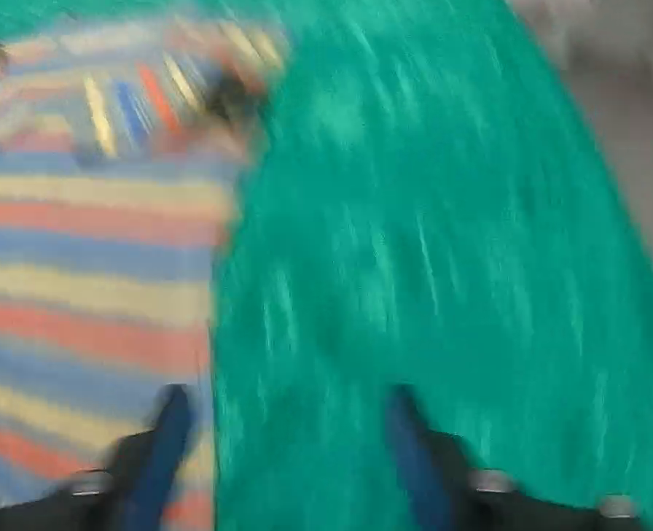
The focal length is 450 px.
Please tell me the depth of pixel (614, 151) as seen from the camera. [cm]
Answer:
approximately 149.1 cm
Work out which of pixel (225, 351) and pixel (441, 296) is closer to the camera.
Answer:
pixel (225, 351)
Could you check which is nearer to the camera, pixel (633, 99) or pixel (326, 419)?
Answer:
pixel (326, 419)
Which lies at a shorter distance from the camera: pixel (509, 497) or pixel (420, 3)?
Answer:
pixel (509, 497)
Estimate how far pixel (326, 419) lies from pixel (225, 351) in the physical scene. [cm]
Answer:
approximately 6.6 cm
